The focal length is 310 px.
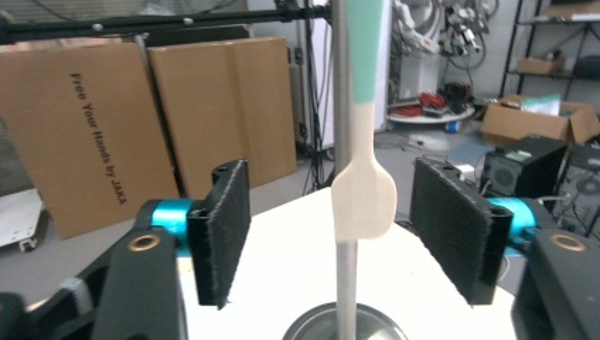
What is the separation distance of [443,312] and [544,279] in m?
0.37

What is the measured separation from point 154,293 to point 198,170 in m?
1.85

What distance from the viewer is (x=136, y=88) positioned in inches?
62.42

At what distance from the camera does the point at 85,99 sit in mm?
1483

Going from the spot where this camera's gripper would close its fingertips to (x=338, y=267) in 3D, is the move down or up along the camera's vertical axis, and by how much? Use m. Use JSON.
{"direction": "down", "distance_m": 0.076}

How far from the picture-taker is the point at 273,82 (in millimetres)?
1904

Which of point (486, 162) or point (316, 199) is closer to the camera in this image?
point (316, 199)

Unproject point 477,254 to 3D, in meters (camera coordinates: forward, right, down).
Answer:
(0.068, 0.040, 0.019)

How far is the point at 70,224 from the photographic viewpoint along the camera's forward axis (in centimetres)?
163.4

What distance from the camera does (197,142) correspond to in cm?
175.0

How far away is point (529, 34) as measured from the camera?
2.52 meters

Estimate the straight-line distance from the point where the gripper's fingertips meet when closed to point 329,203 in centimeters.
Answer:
51.2

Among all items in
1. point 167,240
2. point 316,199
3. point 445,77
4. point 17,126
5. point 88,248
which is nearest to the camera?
point 167,240

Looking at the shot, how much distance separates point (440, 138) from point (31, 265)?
9.162 feet

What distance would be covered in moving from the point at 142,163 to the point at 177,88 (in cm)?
47.7

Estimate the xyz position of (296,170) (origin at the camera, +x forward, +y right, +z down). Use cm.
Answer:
(226.6, -2.3, 0.9)

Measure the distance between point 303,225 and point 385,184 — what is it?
0.38m

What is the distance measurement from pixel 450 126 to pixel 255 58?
5.954ft

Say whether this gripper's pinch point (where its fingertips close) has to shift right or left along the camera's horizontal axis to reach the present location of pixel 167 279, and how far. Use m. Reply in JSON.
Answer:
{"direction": "left", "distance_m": 0.032}

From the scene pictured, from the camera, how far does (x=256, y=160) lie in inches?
79.28

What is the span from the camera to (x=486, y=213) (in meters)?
0.07

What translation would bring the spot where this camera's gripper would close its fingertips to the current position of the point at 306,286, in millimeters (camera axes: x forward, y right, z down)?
(304, 0, 152)

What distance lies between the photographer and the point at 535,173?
1.36m

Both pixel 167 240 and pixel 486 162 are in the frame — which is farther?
pixel 486 162

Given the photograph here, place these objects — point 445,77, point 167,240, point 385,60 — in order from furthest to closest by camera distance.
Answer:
point 445,77 > point 385,60 > point 167,240

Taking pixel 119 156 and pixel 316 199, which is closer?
pixel 316 199

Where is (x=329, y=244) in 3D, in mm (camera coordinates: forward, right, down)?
(493, 47, 120)
